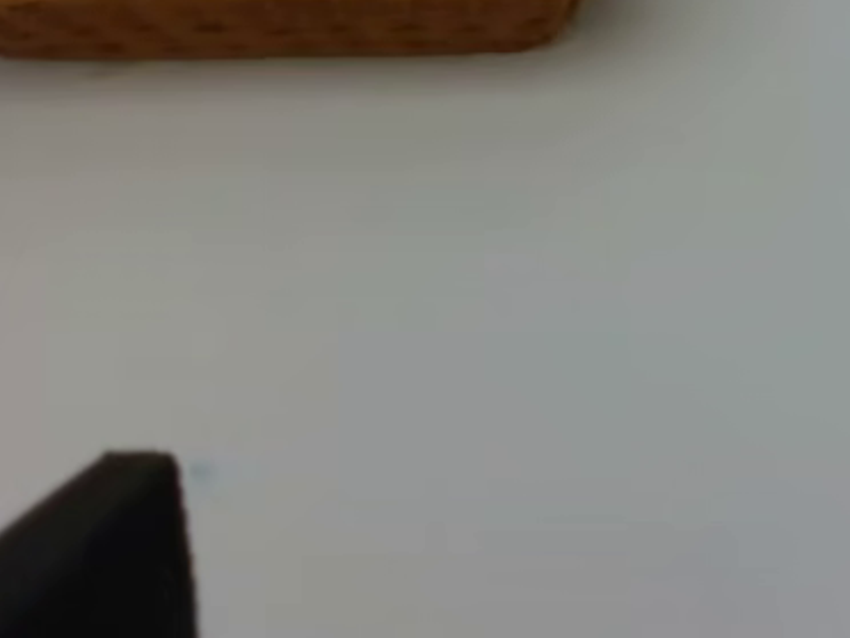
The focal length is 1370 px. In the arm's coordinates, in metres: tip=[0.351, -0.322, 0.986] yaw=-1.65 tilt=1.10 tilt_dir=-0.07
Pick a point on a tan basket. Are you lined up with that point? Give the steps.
Tan basket: pixel (263, 10)
Where the gripper would land if lowered straight down: below the image
Error right in the image ≈ -0.143 m
Error up in the image ≈ 0.318 m
Image right, in the arm's axes = (cos(yaw), sin(yaw)) = (cos(-1.65), sin(-1.65)) = (-0.079, -0.997)
Image up, in the arm's axes = (-sin(yaw), cos(yaw)) = (0.997, -0.079)
Move = error right × image right + error up × image up = -0.143 × (-0.079, -0.997) + 0.318 × (0.997, -0.079) = (0.328, 0.117) m
Goal = tip + move = (0.351, -0.322) + (0.328, 0.117) = (0.679, -0.205) m
Length of the move = √(0.328² + 0.117²) = 0.348 m
Lined up (within 0.02 m)? 0.348 ≥ 0.02, so no
